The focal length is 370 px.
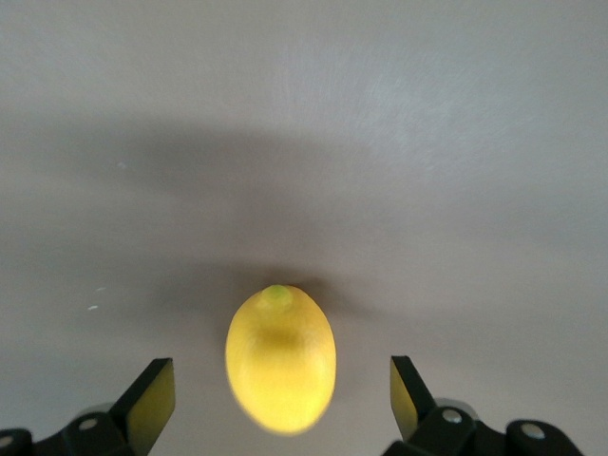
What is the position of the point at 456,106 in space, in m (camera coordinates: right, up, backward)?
(0.085, 0.069, -0.206)

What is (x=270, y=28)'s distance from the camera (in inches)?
7.77

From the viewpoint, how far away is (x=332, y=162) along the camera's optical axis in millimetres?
216

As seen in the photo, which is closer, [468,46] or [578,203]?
[468,46]

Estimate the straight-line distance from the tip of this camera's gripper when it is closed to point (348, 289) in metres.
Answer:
0.085

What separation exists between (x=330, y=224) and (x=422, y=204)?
5.7 centimetres

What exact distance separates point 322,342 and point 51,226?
7.21 inches

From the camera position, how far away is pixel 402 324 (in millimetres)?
243

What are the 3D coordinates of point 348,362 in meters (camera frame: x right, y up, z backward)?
(0.029, -0.091, -0.252)

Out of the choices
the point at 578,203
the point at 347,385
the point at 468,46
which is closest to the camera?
the point at 468,46

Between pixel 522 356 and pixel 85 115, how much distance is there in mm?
317

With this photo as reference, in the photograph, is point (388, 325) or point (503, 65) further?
point (388, 325)

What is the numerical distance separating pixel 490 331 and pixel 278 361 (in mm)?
146

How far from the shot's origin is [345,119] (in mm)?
209

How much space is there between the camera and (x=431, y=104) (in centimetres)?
20.6

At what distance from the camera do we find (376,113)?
208mm

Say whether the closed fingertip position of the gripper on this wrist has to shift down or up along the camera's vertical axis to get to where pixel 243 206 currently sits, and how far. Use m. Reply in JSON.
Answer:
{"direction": "up", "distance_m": 0.074}

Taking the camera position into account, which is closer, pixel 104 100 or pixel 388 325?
pixel 104 100

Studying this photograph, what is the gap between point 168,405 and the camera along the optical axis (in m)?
0.143

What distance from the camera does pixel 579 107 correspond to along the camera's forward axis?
0.673 ft

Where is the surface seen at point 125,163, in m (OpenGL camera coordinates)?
(-0.108, 0.039, -0.218)

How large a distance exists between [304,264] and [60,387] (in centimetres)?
20.0

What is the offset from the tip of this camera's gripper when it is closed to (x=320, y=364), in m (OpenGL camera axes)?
(0.018, -0.013, -0.035)

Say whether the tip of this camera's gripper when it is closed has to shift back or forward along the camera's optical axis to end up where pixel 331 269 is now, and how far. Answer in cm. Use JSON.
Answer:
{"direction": "forward", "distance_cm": 7.0}

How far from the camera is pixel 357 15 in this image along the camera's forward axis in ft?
0.640

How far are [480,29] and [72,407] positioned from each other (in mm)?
362

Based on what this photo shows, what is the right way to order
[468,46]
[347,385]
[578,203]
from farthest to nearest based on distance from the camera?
[347,385] → [578,203] → [468,46]
